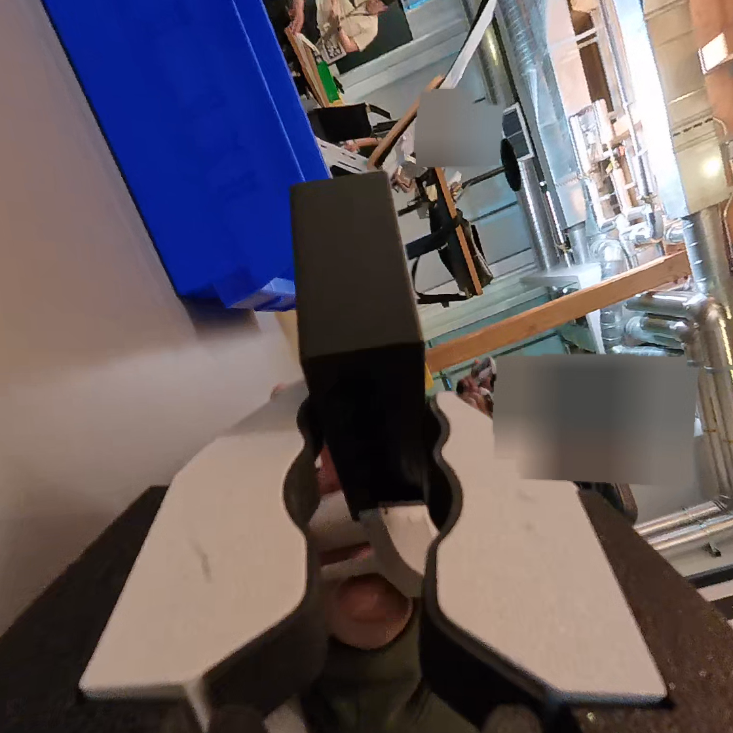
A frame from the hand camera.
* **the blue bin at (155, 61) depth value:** 32.5 cm
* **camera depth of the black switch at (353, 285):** 11.2 cm
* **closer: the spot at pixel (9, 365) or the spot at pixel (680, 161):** the spot at pixel (9, 365)
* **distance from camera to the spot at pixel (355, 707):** 25.9 cm
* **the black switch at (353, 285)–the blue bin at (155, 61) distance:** 28.5 cm
